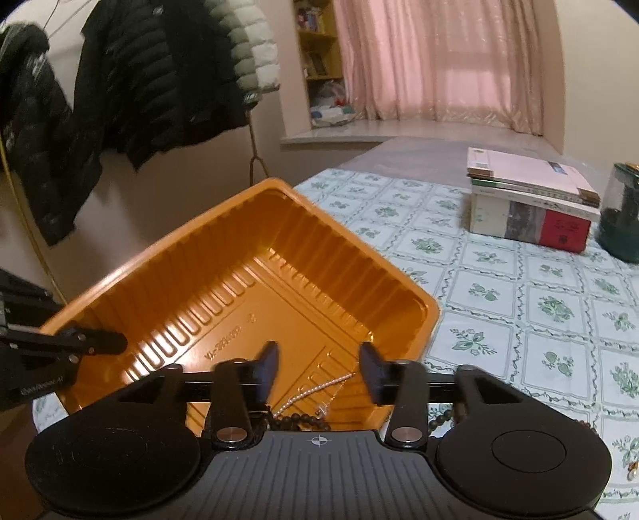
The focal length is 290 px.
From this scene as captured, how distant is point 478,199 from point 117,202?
128.1 cm

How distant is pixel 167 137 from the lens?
0.710m

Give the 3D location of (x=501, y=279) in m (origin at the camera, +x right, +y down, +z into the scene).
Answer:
(0.236, 0.004, 0.333)

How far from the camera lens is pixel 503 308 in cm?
29.4

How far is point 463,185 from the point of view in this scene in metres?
0.611

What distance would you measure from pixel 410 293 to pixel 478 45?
6.538 ft

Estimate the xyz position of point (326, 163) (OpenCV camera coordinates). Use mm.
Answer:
(42, -608, 1528)

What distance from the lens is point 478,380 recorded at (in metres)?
0.075

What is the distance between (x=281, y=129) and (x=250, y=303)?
157.1 centimetres

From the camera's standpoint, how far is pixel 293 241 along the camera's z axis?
0.295 m

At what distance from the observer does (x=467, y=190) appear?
58.5cm

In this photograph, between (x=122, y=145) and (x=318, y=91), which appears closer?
(x=122, y=145)

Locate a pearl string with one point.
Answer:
(315,390)

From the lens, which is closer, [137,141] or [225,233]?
[225,233]

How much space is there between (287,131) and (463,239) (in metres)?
1.458

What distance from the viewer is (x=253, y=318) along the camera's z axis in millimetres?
262

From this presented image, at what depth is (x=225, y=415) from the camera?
0.062 m

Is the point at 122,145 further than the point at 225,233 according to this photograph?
Yes
